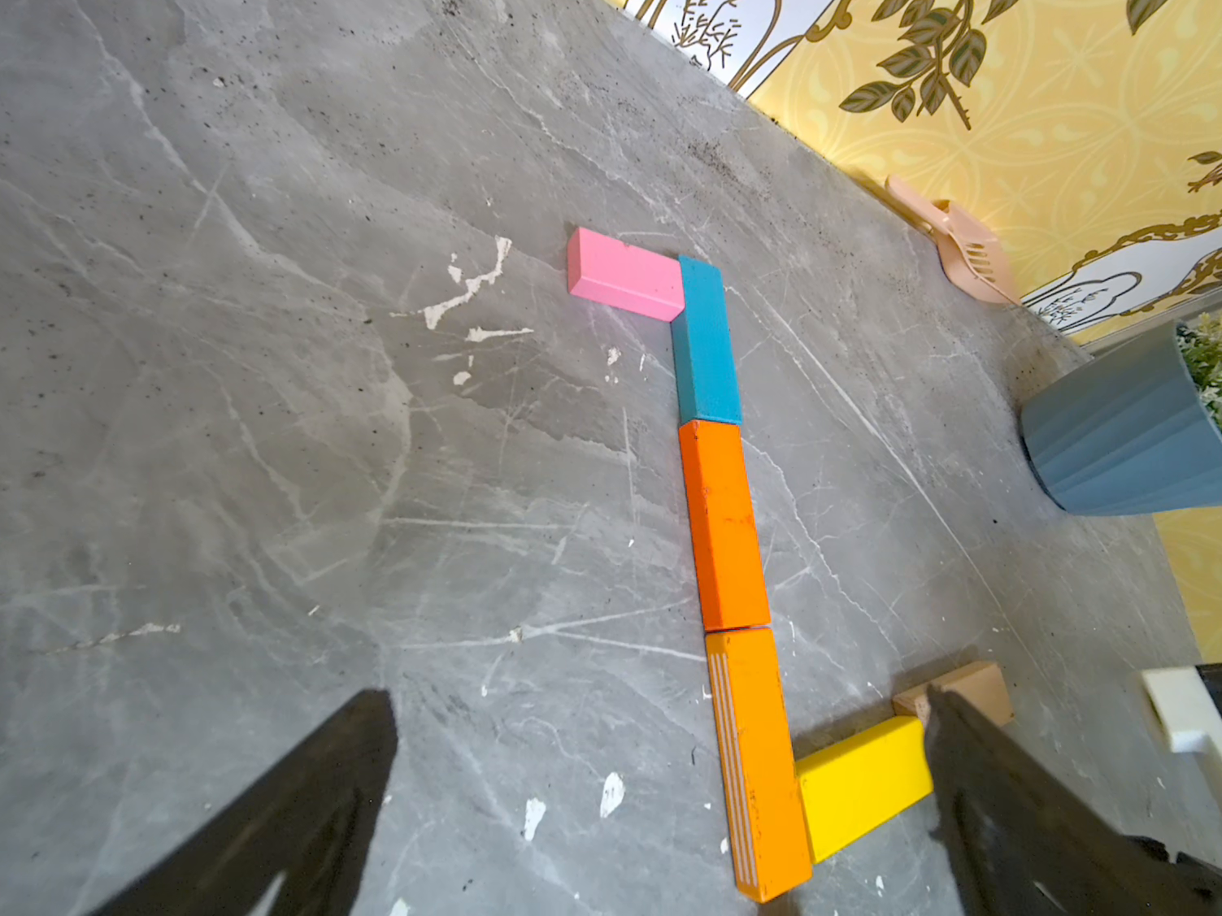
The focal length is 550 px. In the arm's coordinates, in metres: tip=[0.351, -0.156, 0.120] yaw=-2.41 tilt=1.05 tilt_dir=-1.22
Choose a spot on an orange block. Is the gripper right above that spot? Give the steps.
Orange block: pixel (767, 822)
Going straight down, the gripper lands at: (463, 714)
Offset right in the image ≈ 0.117 m
Offset up in the image ≈ -0.036 m
Image right, in the arm's axes = (cos(yaw), sin(yaw)) = (cos(-2.41), sin(-2.41)) = (-0.744, -0.668)
Image up, in the arm's axes = (-sin(yaw), cos(yaw)) = (0.668, -0.744)
Move = offset right * image right + offset up * image up = 0.117 * (-0.744, -0.668) + (-0.036) * (0.668, -0.744) = (-0.111, -0.051) m
Goal = tip + move = (0.351, -0.156) + (-0.111, -0.051) = (0.240, -0.207) m
Distance to move = sqrt((-0.111)^2 + (-0.051)^2) = 0.122 m
Lined up (within 0.02 m)? 0.122 >= 0.02, so no
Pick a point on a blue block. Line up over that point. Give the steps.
Blue block: pixel (702, 335)
Going straight down, the gripper lands at: (463, 714)
Offset right in the image ≈ 0.094 m
Offset up in the image ≈ 0.163 m
Image right, in the arm's axes = (cos(yaw), sin(yaw)) = (cos(-2.41), sin(-2.41)) = (-0.744, -0.668)
Image up, in the arm's axes = (-sin(yaw), cos(yaw)) = (0.668, -0.744)
Move = offset right * image right + offset up * image up = 0.094 * (-0.744, -0.668) + 0.163 * (0.668, -0.744) = (0.039, -0.184) m
Goal = tip + move = (0.351, -0.156) + (0.039, -0.184) = (0.390, -0.340) m
Distance to move = sqrt(0.039^2 + (-0.184)^2) = 0.188 m
Lined up before the move (within 0.02 m)? 0.188 >= 0.02, so no
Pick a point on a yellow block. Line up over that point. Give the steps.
Yellow block: pixel (864, 779)
Going straight down, the gripper lands at: (463, 714)
Offset right in the image ≈ 0.175 m
Offset up in the image ≈ -0.025 m
Image right, in the arm's axes = (cos(yaw), sin(yaw)) = (cos(-2.41), sin(-2.41)) = (-0.744, -0.668)
Image up, in the arm's axes = (-sin(yaw), cos(yaw)) = (0.668, -0.744)
Move = offset right * image right + offset up * image up = 0.175 * (-0.744, -0.668) + (-0.025) * (0.668, -0.744) = (-0.147, -0.098) m
Goal = tip + move = (0.351, -0.156) + (-0.147, -0.098) = (0.204, -0.254) m
Distance to move = sqrt((-0.147)^2 + (-0.098)^2) = 0.177 m
Lined up before the move (within 0.02 m)? 0.177 >= 0.02, so no
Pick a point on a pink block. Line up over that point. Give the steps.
Pink block: pixel (625, 277)
Going straight down, the gripper lands at: (463, 714)
Offset right in the image ≈ 0.046 m
Offset up in the image ≈ 0.177 m
Image right, in the arm's axes = (cos(yaw), sin(yaw)) = (cos(-2.41), sin(-2.41)) = (-0.744, -0.668)
Image up, in the arm's axes = (-sin(yaw), cos(yaw)) = (0.668, -0.744)
Move = offset right * image right + offset up * image up = 0.046 * (-0.744, -0.668) + 0.177 * (0.668, -0.744) = (0.084, -0.162) m
Goal = tip + move = (0.351, -0.156) + (0.084, -0.162) = (0.435, -0.318) m
Distance to move = sqrt(0.084^2 + (-0.162)^2) = 0.182 m
Lined up before the move (within 0.02 m)? 0.182 >= 0.02, so no
